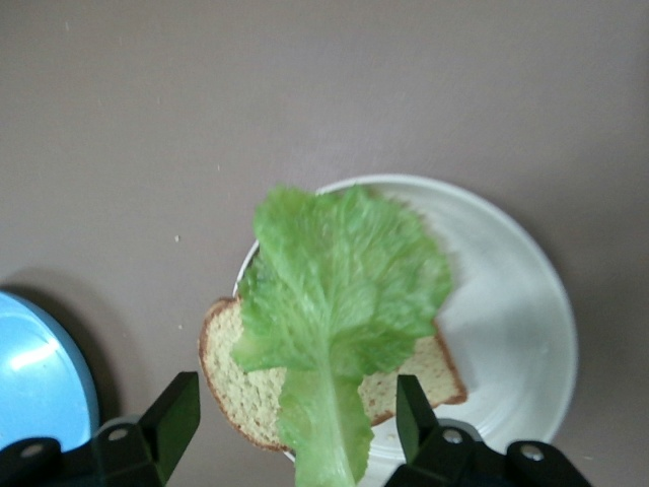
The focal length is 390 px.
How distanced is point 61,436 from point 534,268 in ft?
1.311

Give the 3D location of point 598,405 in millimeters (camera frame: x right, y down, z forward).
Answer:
(157, 92, 224)

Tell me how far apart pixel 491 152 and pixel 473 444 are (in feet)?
0.555

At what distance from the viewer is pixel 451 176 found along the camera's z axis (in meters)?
0.232

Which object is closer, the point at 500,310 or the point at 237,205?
the point at 500,310

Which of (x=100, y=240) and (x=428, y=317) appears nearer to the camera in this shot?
(x=428, y=317)

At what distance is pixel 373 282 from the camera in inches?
8.21

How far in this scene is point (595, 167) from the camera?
21.1 centimetres

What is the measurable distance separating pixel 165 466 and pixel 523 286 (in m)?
0.188

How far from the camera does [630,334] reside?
0.707 ft

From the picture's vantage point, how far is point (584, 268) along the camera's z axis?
0.715ft

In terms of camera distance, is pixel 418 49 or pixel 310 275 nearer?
pixel 310 275

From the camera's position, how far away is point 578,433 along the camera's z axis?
0.229m

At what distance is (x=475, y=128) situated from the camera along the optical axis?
0.225 meters

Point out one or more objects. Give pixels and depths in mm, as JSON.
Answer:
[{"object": "lettuce", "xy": [339, 285], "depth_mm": 206}, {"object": "plate", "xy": [518, 304], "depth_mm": 219}, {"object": "bread", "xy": [237, 391], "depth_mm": 239}]

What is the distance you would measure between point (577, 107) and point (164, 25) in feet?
0.881

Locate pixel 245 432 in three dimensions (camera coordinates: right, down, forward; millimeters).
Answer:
(-50, 116, 241)

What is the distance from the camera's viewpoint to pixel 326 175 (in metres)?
0.253
